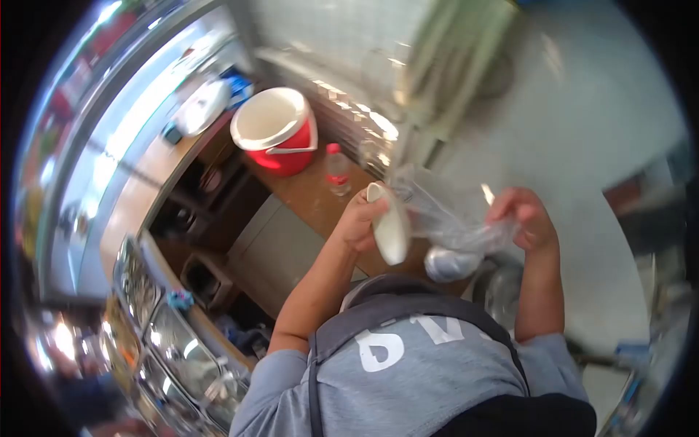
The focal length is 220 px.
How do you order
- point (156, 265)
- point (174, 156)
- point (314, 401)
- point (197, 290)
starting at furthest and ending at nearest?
point (197, 290) > point (174, 156) > point (156, 265) > point (314, 401)

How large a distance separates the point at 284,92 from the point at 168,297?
75.5cm

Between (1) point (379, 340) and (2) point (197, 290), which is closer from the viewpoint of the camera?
(1) point (379, 340)

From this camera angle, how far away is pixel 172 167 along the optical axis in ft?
2.259

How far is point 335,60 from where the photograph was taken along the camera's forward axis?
46.3 cm

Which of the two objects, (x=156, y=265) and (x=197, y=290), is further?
(x=197, y=290)

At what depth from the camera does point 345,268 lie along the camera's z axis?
34.8cm

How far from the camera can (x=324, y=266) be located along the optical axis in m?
0.339

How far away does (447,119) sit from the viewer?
34.1cm

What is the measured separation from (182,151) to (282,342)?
0.854m

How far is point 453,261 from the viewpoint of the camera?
56.7 cm

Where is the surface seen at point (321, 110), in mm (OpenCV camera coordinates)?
(-142, -481, 775)

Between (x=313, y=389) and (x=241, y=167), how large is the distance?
1.120m

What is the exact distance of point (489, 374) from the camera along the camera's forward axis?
121 mm

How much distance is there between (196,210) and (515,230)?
1.227 meters

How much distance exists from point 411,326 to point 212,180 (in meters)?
1.146

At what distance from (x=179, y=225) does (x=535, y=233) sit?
1.247 meters

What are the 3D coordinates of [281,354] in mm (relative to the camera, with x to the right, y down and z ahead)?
(-101, 161, 252)

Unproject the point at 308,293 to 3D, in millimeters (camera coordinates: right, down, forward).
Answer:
(-75, 92, 328)

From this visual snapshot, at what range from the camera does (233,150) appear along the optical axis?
0.951 m

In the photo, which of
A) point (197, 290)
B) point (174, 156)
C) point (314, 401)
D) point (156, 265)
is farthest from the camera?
point (197, 290)

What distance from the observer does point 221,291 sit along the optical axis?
0.895m

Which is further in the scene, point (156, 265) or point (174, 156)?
point (174, 156)
